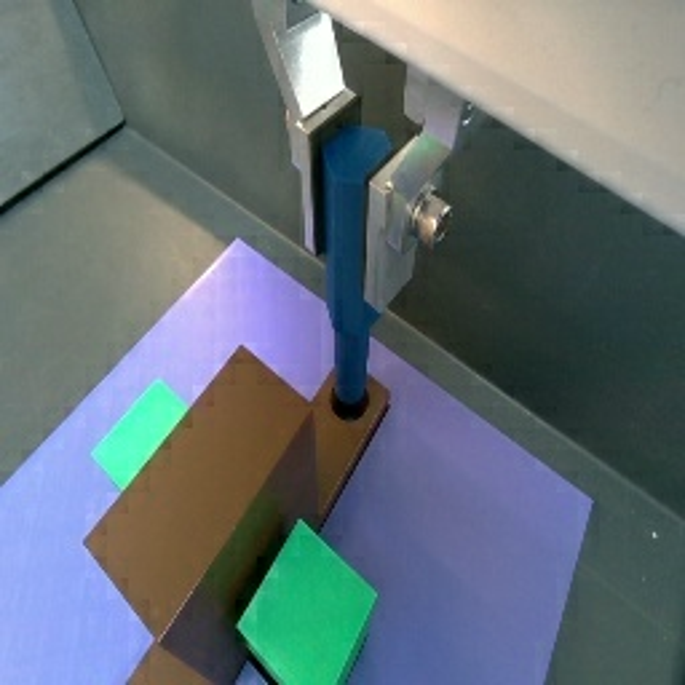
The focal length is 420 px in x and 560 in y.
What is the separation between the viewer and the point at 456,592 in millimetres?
176

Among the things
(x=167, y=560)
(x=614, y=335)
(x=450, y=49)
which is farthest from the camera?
(x=614, y=335)

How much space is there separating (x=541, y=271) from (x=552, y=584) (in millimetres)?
132

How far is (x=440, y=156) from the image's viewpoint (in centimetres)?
11.5

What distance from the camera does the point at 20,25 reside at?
14.97 inches

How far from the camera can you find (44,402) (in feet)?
0.912

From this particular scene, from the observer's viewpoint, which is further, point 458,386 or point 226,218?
point 226,218

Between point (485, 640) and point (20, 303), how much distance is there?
1.169ft

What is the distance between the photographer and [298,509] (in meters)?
0.146

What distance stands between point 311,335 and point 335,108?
12.1 centimetres

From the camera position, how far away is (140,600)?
100 millimetres

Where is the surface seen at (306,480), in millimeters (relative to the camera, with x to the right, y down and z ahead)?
(-10, 35, 142)

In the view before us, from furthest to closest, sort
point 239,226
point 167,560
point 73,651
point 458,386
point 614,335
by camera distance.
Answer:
point 239,226 → point 458,386 → point 614,335 → point 73,651 → point 167,560

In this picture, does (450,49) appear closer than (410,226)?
Yes

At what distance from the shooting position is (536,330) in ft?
0.853

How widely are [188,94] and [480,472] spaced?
32.3cm

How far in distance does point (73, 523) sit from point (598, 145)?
0.716ft

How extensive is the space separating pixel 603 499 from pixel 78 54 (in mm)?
525

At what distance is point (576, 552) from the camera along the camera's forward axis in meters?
0.184

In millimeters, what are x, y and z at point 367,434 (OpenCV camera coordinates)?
(16, 34, 202)

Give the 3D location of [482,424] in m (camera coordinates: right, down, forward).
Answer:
(0.076, 0.031, 0.213)

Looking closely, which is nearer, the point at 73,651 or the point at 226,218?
the point at 73,651

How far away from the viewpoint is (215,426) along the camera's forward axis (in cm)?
12.2
